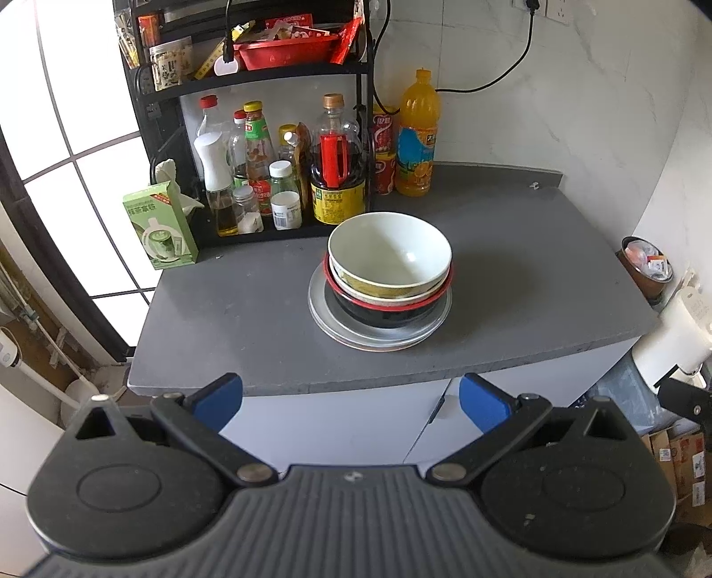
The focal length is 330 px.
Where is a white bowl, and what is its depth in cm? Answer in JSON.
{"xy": [389, 255], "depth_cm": 47.1}
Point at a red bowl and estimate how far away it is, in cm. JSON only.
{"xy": [337, 290], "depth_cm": 40.3}
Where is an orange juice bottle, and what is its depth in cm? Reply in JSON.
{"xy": [418, 105], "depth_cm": 56.7}
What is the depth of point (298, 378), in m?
0.436
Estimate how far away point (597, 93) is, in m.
0.584
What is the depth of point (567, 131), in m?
0.685
